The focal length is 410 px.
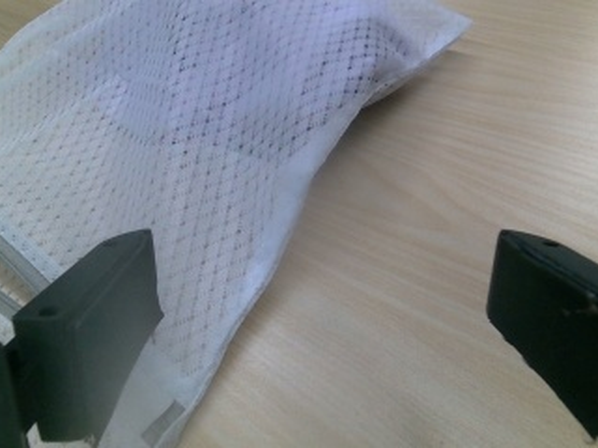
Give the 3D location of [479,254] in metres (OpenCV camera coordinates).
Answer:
(0.076, 0.013, 0.173)

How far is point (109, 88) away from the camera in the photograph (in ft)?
0.84

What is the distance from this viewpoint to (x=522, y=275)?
86mm

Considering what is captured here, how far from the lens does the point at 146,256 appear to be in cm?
9.0

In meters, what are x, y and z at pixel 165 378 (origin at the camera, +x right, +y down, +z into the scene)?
(-0.050, 0.058, 0.150)

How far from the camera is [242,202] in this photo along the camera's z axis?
0.19 m

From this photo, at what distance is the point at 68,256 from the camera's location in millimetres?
185

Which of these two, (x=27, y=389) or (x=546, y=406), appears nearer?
(x=27, y=389)

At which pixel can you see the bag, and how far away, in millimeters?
(199, 122), 219 millimeters

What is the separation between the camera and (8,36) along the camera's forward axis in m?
0.35

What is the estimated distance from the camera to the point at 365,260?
0.575ft

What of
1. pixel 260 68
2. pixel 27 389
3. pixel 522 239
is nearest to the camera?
pixel 27 389

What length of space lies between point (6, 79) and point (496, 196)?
320 mm

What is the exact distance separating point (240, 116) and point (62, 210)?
0.10 meters

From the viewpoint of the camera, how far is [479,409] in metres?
0.14

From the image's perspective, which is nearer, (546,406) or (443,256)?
(546,406)

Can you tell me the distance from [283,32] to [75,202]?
0.14 meters

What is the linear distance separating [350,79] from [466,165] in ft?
0.23
